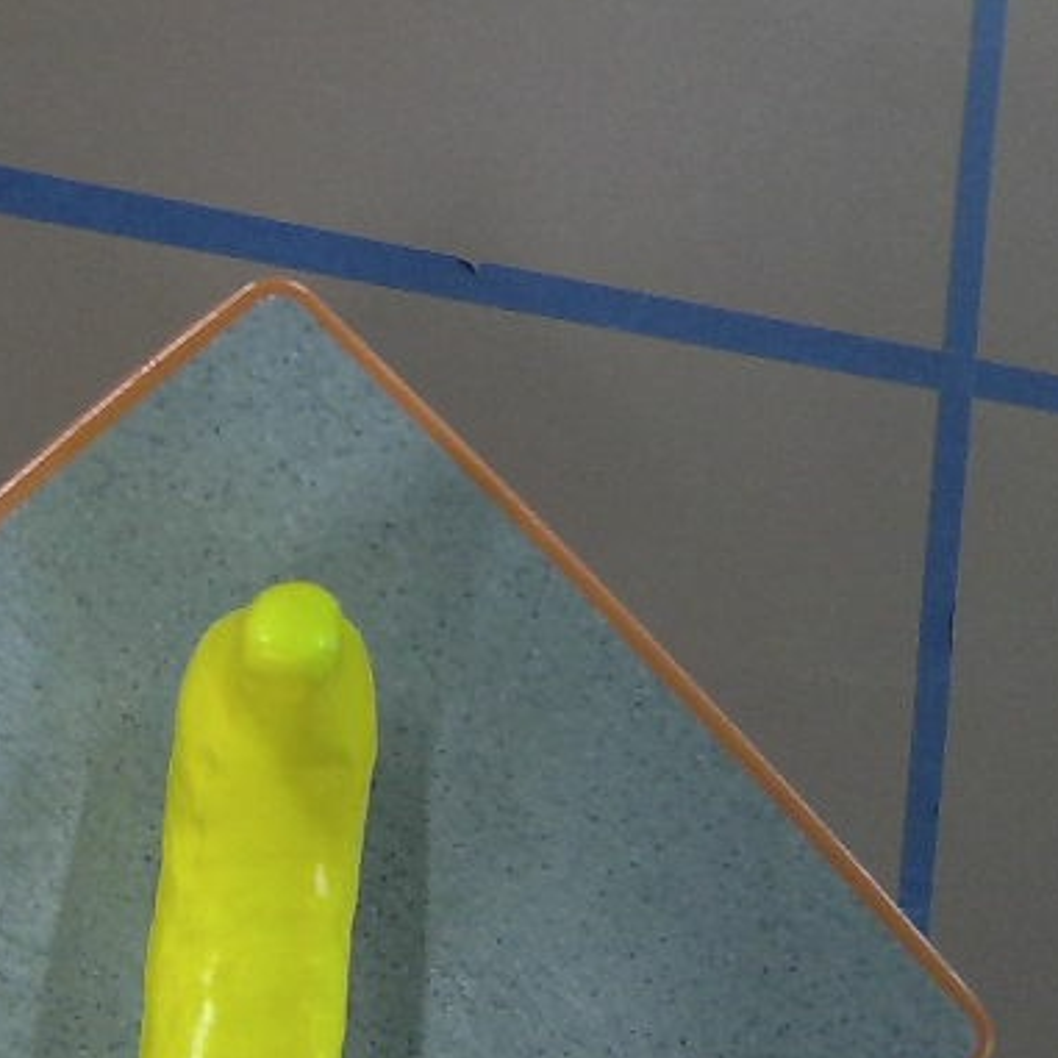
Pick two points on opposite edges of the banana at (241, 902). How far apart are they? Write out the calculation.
True span: about 3.3 cm
Edges: (156, 894), (349, 914)
Span in the image = sqrt((349 - 156)^2 + (914 - 894)^2) = 194 px
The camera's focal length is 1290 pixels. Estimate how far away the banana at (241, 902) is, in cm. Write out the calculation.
Depth = focal length * true span / span in the image = 1290 * 3.3 / 194 = 21.9 cm
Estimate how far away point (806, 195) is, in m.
0.322
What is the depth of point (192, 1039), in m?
0.215
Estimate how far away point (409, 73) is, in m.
0.295
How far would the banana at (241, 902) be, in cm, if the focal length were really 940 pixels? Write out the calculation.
Depth = focal length * true span / span in the image = 940 * 3.3 / 194 = 16.0 cm
